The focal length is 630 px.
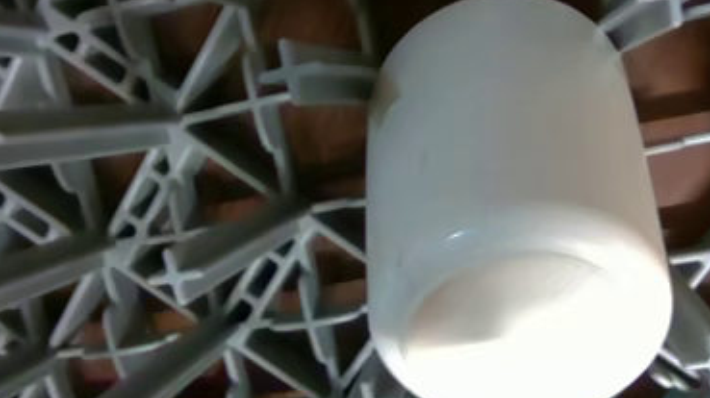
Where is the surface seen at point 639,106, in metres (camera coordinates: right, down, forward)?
(0.095, -0.031, 0.200)

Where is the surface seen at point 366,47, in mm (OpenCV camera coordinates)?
(5, -50, 210)

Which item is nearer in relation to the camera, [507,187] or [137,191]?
[507,187]

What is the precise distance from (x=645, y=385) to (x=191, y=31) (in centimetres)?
20.4

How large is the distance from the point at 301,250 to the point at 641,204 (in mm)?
127

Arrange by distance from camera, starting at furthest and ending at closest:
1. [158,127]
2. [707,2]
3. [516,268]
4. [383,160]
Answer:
[158,127]
[707,2]
[383,160]
[516,268]

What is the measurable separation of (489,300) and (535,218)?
0.018 m

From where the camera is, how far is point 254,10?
0.218 metres

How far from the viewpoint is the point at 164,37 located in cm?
23.1

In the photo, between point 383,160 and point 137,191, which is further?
point 137,191

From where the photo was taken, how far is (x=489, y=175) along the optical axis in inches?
4.69

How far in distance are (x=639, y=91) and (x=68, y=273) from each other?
0.198 metres

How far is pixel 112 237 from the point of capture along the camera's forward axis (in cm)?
23.7

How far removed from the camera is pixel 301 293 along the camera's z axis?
8.84 inches

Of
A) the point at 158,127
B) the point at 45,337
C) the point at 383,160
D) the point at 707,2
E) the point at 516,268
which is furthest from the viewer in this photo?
the point at 45,337

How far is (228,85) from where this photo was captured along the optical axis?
0.746 ft

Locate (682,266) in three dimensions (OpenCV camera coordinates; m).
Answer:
(0.110, 0.022, 0.195)

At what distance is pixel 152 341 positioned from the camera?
239 mm

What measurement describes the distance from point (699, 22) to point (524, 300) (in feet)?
0.434

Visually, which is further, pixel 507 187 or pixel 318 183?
pixel 318 183

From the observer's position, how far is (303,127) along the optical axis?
22.4cm

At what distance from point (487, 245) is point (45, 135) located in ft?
0.379

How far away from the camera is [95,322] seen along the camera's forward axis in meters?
0.261
